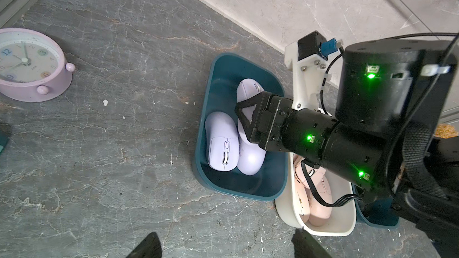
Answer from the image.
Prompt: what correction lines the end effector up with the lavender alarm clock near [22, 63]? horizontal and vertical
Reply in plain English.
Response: Go 27.3cm left and 6.3cm up.

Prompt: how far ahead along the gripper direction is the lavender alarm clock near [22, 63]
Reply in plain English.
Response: 19.8cm ahead.

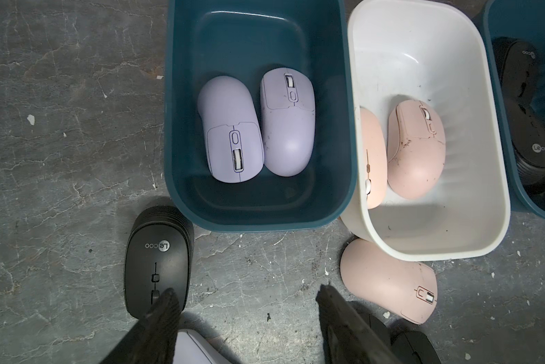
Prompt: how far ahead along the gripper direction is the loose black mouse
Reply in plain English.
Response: 8.8cm ahead.

